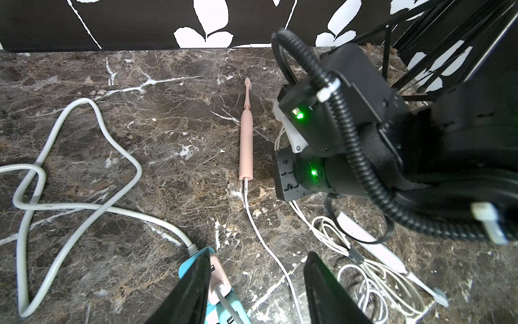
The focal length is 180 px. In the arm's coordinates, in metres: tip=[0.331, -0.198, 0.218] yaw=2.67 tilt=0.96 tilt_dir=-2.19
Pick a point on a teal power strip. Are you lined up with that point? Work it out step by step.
Teal power strip: pixel (213, 314)
Going straight down, the gripper lands at: (226, 257)
Gap right in the image ≈ -0.014 m
Gap up in the image ≈ -0.056 m
Image right, in the arm's axes = (cos(yaw), sin(yaw)) = (cos(2.67), sin(2.67)) = (-0.891, 0.454)
Image up, in the arm's axes = (-sin(yaw), cos(yaw)) = (-0.454, -0.891)
Move = gap right × image right + gap up × image up = -0.014 × (-0.891, 0.454) + (-0.056) × (-0.454, -0.891) = (0.038, 0.044) m
New position = tip + move = (0.331, -0.198) + (0.038, 0.044) = (0.369, -0.154) m
Length of the move = √(0.038² + 0.044²) = 0.058 m
Lined up (within 0.02 m)? 0.058 ≥ 0.02, so no
